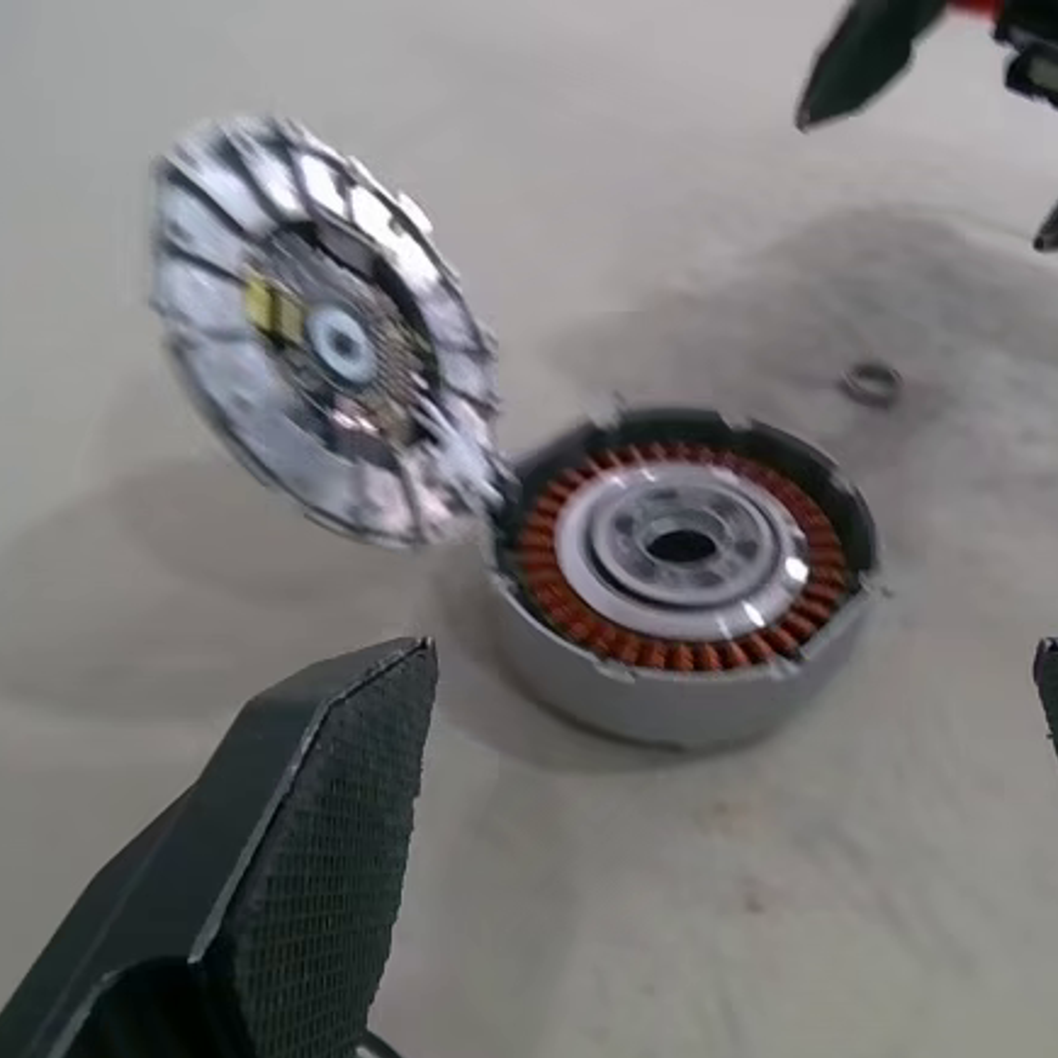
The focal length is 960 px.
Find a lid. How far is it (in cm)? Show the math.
Location: (331, 351)
Edge pixels: (210, 124), (435, 542)
Size in pixels = √((435 − 210)² + (542 − 124)²) = 475 px
Physical size ≈ 9.2 cm
Depth = focal length × physical size / size in pixels = 960 × 9.2 / 475 = 18.6 cm
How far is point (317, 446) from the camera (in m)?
0.186
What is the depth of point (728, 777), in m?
0.205
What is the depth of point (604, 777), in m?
0.203
